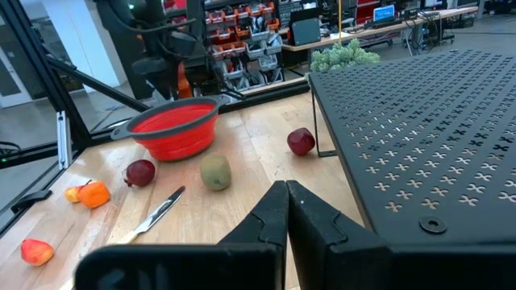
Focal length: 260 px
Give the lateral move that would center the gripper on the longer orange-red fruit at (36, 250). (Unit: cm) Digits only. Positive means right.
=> -29.0
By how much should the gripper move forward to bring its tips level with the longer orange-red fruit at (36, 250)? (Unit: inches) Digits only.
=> 6.3
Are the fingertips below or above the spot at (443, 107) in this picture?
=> below
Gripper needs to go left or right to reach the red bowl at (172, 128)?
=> left
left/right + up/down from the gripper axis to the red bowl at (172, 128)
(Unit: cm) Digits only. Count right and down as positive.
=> [-16.3, 7.4]
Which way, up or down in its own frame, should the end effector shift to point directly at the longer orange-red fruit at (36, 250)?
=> down
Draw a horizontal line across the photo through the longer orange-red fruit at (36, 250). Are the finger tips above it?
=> yes
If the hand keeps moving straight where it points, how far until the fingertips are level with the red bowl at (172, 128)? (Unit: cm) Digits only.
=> 34.2
